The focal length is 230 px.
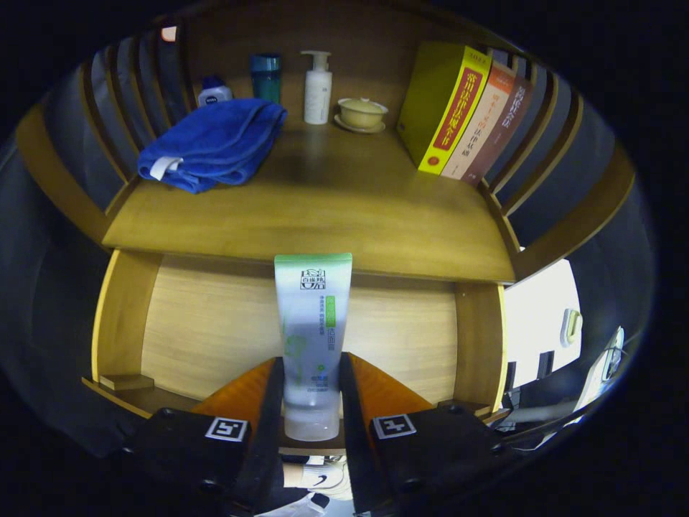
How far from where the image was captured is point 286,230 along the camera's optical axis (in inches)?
8.86

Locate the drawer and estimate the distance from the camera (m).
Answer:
(219, 329), 0.273 m

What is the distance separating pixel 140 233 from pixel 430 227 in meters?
0.339

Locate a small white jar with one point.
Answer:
(214, 92)

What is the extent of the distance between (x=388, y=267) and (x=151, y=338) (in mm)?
354

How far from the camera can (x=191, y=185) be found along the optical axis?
0.223 meters

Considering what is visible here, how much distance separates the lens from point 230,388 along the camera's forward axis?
88 mm

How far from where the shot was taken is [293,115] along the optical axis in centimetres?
35.9

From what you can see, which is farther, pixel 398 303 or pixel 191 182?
pixel 398 303

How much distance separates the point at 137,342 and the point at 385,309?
377mm

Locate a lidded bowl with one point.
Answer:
[362,113]

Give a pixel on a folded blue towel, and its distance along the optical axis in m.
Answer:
(212,144), 0.203 m

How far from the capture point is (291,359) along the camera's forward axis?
12.0 cm

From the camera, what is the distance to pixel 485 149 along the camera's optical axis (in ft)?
0.867

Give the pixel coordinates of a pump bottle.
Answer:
(318, 88)

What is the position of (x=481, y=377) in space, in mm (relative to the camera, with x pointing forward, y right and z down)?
(239, 195, 178)

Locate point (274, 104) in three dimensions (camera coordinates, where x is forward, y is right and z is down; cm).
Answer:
(25.0, -8.6, -24.9)

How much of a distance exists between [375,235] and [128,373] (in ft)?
1.311

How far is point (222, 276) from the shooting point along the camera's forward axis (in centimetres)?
30.1

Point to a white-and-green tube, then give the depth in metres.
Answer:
(311, 323), 0.119 metres

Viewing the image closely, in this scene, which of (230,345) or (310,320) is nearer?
(310,320)

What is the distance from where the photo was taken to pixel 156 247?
0.194m

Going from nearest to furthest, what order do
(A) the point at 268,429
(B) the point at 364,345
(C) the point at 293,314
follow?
(A) the point at 268,429 → (C) the point at 293,314 → (B) the point at 364,345
